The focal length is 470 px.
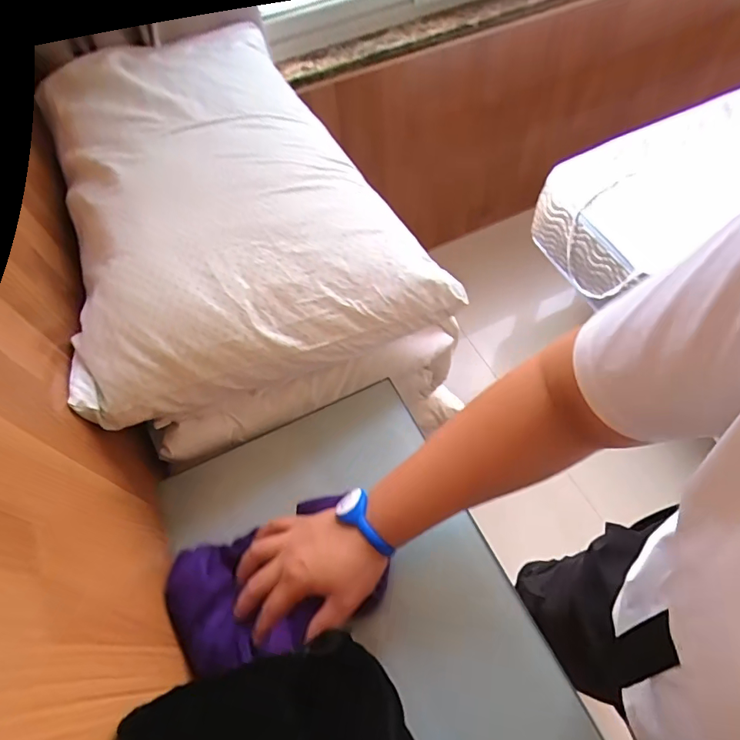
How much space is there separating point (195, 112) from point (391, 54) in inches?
23.14

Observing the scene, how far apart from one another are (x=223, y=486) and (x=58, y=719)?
0.298 meters

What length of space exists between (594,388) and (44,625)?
367mm

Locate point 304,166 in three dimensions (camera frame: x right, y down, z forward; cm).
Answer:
(-7.9, -24.4, 56.8)

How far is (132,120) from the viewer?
588 millimetres

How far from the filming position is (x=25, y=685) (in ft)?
0.795

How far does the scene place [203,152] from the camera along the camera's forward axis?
1.807 feet

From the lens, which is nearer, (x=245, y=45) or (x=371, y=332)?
(x=371, y=332)

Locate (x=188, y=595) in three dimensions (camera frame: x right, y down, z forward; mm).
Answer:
(-169, 209, 439)

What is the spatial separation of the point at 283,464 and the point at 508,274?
140.5cm

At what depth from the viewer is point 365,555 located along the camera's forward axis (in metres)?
0.413

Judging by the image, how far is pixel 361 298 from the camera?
0.511 m

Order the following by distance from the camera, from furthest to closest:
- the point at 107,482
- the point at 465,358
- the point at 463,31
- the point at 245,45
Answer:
the point at 465,358 > the point at 463,31 > the point at 245,45 > the point at 107,482

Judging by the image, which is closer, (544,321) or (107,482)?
(107,482)

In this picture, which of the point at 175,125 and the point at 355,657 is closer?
the point at 355,657

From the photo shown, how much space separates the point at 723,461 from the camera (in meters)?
0.216

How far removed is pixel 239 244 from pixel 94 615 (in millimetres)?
350

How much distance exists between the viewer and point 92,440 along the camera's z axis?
1.421 ft

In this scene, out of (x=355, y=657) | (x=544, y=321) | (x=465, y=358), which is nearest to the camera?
(x=355, y=657)

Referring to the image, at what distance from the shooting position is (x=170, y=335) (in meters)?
0.451

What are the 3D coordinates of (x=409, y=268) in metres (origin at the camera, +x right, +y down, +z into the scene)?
(0.045, -0.115, 0.534)

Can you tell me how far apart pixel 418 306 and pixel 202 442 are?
0.291 m

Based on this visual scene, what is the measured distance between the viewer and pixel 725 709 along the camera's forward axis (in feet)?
0.780
